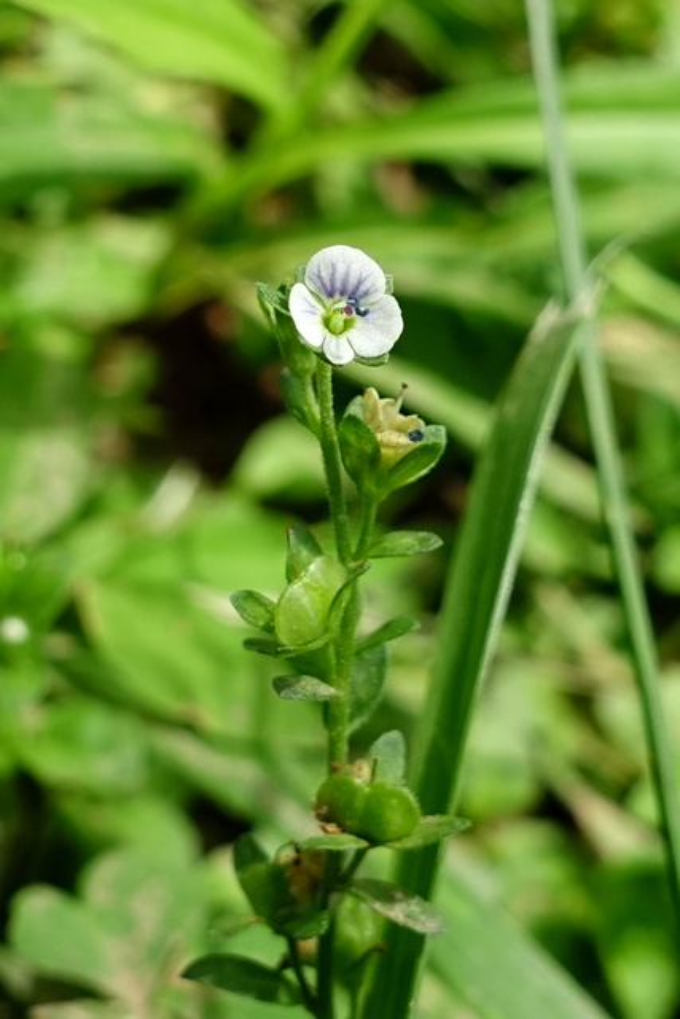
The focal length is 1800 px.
Operator: How far off is the broad green leaf at (476, 605) from the seed pod at (387, 812)?
(A) 2.0 cm
(B) 0.9 cm
Robot: A
Operator: i need the depth for the broad green leaf at (476, 605)
(A) 11.9 cm
(B) 6.0 cm
Robot: A
Operator: depth from camera for the veronica serpyllifolia plant at (338, 653)
(A) 4.8 cm
(B) 10.5 cm
Robot: B
Operator: Depth to the seed pod at (387, 812), please.
(A) 5.0 cm
(B) 10.4 cm
Robot: B
Operator: Tell me by how much the surface at (125, 825) is farther from the camera than the surface at (332, 578).
(A) 2.6 cm
(B) 5.8 cm
Robot: B
